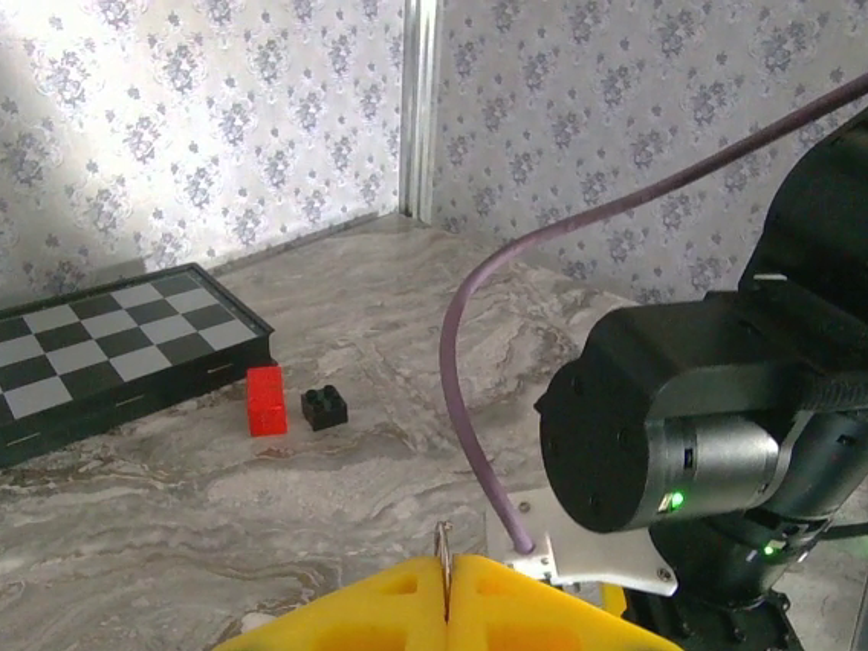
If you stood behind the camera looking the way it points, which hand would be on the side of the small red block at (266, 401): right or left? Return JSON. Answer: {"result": "left"}
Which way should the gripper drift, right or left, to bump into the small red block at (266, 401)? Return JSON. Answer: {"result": "left"}
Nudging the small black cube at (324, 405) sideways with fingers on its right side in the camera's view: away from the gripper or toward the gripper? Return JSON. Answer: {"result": "away from the gripper"}
